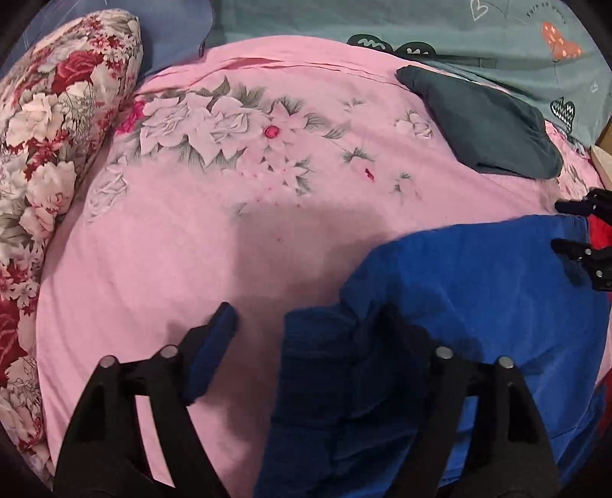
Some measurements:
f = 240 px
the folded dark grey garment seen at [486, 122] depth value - 7.2 inches
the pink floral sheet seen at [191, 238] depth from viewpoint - 5.4 inches
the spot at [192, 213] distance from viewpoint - 5.7 inches
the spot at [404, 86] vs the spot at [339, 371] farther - the spot at [404, 86]
